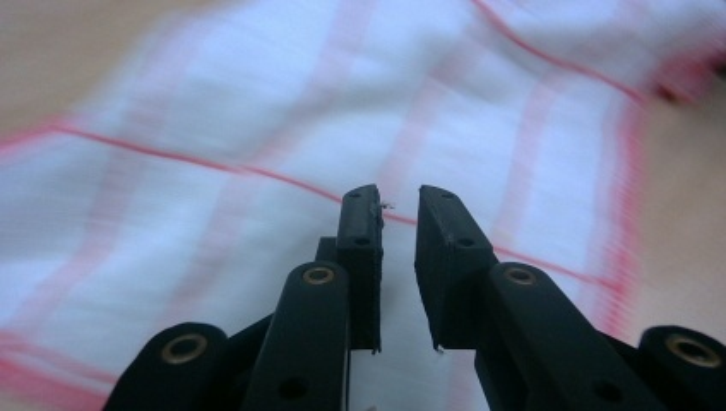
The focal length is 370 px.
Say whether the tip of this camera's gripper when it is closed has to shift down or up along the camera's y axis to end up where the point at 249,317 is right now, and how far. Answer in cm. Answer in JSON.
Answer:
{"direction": "down", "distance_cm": 3.0}

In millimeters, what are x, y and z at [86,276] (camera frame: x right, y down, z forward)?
(-98, 25, 131)

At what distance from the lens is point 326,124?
16.4 cm

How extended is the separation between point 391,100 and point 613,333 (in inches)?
4.95

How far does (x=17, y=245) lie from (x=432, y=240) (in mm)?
151

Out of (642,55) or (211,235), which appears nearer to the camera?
(211,235)

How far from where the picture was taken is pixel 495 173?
0.154 m

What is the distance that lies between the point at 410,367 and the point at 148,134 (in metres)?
0.142

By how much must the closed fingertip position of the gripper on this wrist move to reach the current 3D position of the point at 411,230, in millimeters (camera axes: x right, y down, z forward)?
(9, 2, 27)

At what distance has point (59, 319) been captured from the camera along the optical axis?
12.4cm

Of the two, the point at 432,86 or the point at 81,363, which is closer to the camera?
the point at 81,363

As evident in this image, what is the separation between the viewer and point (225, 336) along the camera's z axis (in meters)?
0.061

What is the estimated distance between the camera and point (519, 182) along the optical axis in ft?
0.500

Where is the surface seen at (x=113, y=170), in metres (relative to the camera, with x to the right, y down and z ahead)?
(-0.102, -0.015, 0.151)

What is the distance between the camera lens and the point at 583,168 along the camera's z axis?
0.156 m

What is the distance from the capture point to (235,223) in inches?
5.56

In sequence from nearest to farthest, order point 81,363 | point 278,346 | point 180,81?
point 278,346
point 81,363
point 180,81

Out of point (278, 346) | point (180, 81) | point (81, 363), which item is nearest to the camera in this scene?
point (278, 346)

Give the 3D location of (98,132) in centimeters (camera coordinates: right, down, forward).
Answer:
(-11.5, -3.2, 16.0)

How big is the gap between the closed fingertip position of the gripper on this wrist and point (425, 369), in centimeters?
4.7

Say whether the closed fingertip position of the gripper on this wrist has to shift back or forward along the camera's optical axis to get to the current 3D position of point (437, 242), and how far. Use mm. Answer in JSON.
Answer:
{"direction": "back", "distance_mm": 32}

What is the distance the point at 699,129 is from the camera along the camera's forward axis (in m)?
0.167

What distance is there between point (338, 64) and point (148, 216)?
0.356ft

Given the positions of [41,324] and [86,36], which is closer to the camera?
[41,324]

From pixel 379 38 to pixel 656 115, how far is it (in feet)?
0.447

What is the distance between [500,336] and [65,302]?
14.1 centimetres

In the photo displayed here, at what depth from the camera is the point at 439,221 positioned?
82mm
